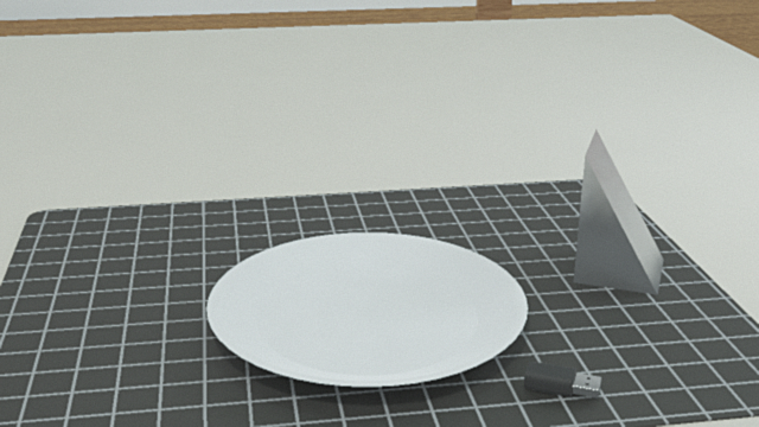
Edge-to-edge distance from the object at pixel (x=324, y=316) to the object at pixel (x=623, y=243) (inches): 1.7
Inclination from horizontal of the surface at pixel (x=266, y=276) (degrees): 26
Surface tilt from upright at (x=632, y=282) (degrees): 0
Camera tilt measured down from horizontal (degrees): 23
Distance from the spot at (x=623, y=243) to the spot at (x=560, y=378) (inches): 4.9
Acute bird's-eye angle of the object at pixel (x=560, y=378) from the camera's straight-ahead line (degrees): 71
